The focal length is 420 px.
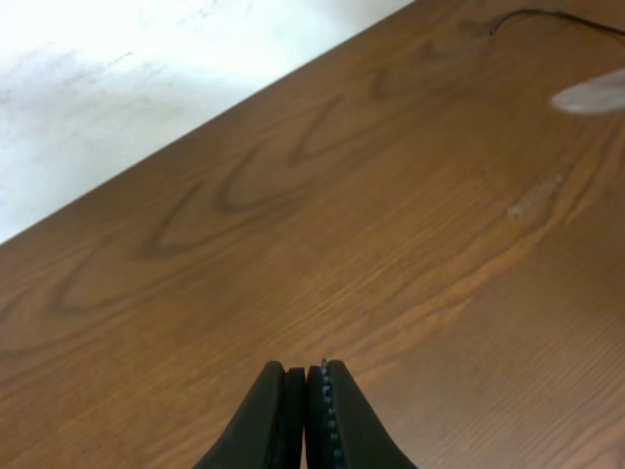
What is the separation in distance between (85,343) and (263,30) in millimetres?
380

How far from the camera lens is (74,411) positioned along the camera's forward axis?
0.40 metres

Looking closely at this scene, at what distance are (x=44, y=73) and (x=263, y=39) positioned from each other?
226mm

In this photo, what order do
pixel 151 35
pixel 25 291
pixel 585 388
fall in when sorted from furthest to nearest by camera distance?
pixel 25 291 → pixel 585 388 → pixel 151 35

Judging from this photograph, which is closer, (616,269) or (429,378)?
(429,378)

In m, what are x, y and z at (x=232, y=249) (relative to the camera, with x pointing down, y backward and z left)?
(0.016, -0.461, 0.088)

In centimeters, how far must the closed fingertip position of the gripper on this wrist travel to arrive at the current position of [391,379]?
34.7

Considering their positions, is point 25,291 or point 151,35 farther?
point 25,291

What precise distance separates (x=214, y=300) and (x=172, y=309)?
0.145 feet

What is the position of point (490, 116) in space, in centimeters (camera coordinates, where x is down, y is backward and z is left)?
(-14.5, -52.3, -21.8)

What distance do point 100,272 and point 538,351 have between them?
1.515 feet

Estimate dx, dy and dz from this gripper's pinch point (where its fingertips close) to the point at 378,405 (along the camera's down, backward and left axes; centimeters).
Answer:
(13.0, -31.1, -6.5)

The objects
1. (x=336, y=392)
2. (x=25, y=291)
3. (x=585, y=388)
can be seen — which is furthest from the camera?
(x=25, y=291)

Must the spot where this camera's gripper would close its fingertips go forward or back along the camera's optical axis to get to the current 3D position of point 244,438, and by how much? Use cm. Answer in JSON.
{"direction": "back", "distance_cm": 3.3}

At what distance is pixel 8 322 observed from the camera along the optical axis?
43.2 centimetres

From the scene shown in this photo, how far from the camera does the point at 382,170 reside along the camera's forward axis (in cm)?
49.7

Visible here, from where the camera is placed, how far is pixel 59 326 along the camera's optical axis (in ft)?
1.42

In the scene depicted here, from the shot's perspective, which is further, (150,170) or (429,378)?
(150,170)

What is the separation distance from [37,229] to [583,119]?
0.66m

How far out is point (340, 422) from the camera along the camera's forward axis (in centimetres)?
6.7

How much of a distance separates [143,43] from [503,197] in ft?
1.33

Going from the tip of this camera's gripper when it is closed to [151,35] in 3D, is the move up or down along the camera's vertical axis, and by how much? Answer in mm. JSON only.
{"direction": "up", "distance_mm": 214}

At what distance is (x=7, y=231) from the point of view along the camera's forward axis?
45.3cm

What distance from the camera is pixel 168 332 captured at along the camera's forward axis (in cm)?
43.0

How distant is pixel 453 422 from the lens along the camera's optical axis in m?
0.40

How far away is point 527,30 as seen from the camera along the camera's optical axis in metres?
0.57

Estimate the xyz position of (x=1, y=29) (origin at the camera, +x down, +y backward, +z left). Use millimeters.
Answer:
(-148, -299, 225)
